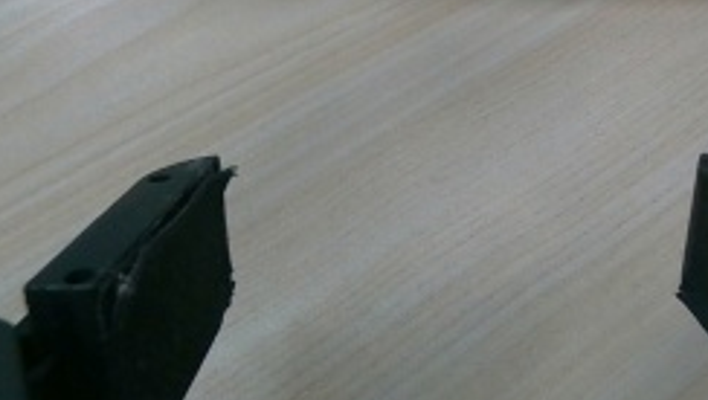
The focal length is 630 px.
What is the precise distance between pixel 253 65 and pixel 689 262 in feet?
0.368

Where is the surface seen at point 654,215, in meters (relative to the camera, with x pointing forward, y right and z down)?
(0.136, 0.067, 0.004)

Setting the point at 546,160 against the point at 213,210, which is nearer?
the point at 213,210

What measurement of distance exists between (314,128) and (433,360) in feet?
0.198

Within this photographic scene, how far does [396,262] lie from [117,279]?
0.245ft

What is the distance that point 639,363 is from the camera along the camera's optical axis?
0.400 feet

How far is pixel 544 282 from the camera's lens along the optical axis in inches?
5.15

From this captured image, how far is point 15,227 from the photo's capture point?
0.485ft

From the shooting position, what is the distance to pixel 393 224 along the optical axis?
139mm

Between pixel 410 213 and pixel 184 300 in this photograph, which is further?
pixel 410 213

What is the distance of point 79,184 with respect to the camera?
15.1 centimetres

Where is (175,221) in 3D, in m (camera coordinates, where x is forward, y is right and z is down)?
(0.080, -0.022, 0.002)

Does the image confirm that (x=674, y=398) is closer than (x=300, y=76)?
Yes

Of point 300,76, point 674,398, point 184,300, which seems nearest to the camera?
point 184,300

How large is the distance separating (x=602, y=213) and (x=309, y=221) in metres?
0.065

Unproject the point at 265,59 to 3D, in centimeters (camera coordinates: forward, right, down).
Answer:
(16.2, -2.3, -3.7)

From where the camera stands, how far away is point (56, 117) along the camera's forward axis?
0.160m

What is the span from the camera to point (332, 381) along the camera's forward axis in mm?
127

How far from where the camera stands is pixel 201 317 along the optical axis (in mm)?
89

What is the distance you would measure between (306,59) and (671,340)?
0.350 feet

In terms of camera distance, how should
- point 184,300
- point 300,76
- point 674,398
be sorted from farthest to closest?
point 300,76
point 674,398
point 184,300

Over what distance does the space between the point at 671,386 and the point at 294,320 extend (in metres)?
0.075

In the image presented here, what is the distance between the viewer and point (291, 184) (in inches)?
5.73
